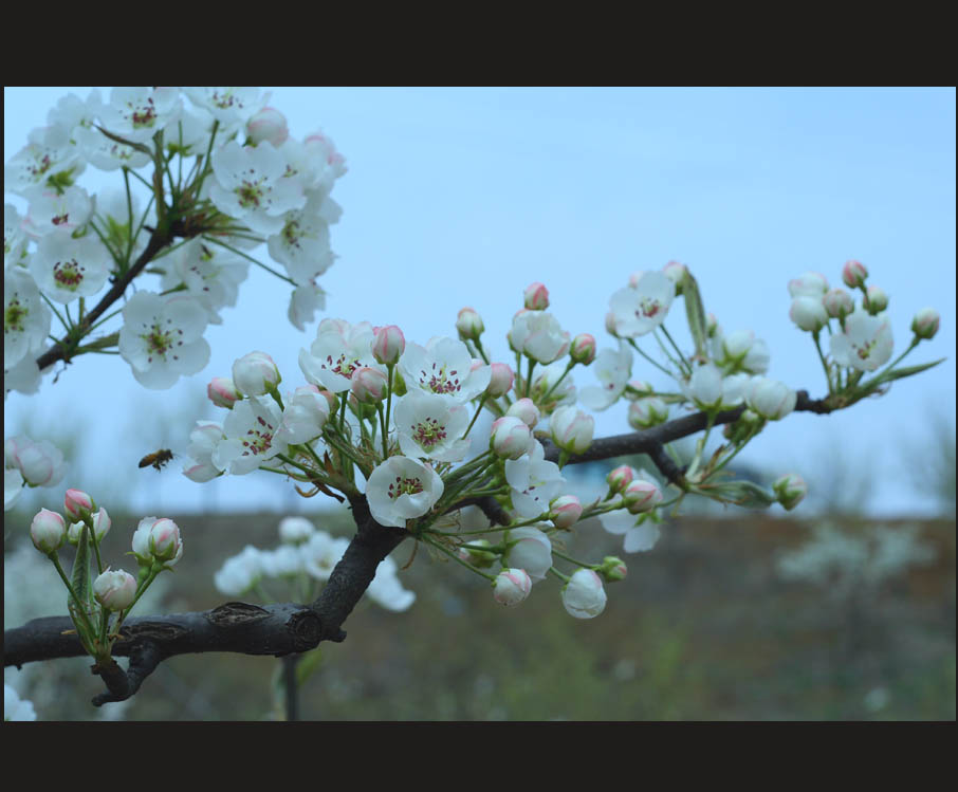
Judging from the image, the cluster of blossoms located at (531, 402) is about 211 millimetres long.
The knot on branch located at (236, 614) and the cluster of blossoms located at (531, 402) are 126 millimetres apart.
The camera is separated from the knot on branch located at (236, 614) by 502 millimetres.
